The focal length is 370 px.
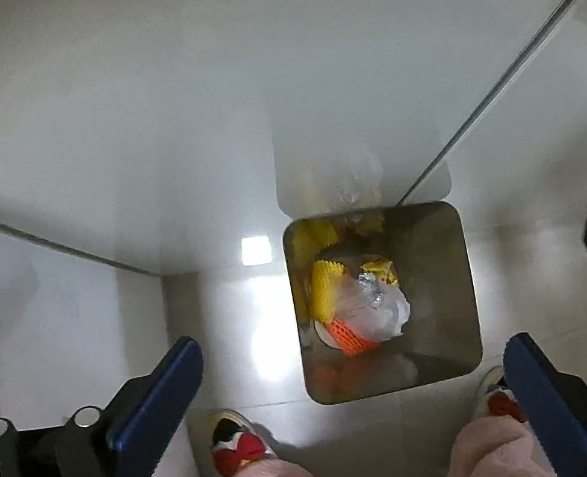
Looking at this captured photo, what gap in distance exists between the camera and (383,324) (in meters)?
0.515

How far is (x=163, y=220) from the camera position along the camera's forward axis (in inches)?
12.80

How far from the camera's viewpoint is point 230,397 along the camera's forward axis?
666 mm

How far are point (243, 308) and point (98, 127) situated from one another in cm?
56.7

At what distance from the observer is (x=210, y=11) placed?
10.0cm

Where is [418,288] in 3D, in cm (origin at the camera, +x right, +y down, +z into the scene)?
(17.8, 7.2, 51.0)

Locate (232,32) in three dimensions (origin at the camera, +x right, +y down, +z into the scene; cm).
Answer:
(-2.3, -6.9, 11.2)

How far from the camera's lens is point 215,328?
0.688 meters

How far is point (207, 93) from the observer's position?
14.7cm

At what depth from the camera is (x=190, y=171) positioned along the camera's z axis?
0.229 meters

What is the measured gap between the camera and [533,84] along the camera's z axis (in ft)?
0.497

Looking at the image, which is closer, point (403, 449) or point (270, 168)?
point (270, 168)

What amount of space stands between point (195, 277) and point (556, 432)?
0.692m

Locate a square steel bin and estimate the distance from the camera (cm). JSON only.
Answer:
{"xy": [453, 268], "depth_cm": 38.9}

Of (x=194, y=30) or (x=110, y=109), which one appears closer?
(x=194, y=30)

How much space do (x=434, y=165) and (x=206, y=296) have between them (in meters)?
0.537

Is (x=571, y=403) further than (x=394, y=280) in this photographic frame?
No

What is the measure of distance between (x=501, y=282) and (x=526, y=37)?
0.691 metres
